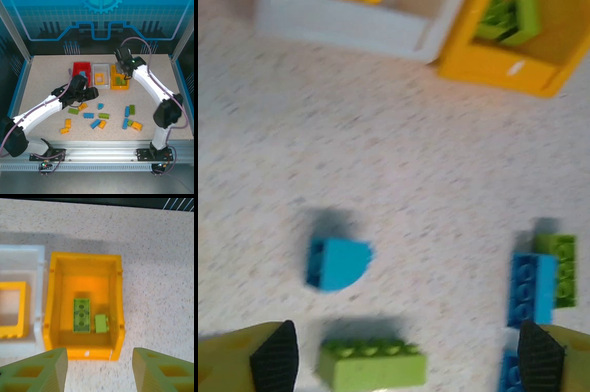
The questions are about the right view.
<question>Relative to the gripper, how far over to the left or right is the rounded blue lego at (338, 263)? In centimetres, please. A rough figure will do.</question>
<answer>Left 4 cm</answer>
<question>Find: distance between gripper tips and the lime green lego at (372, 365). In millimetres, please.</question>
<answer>165 mm</answer>
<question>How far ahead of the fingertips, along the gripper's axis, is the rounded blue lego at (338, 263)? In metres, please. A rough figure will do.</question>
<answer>0.12 m</answer>
